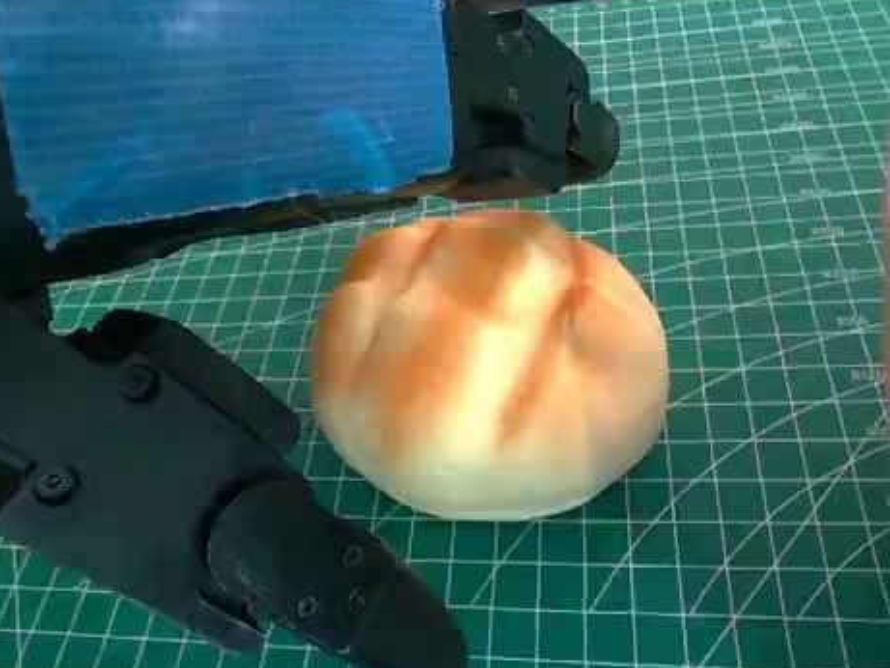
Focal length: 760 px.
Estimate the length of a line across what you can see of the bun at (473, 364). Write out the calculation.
True size ≈ 7.5 cm
Edges: (311, 364), (667, 364)
Size in the image = 667 − 311 = 356 px
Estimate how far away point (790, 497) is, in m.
0.159
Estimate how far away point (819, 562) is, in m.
0.149
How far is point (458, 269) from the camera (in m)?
0.158
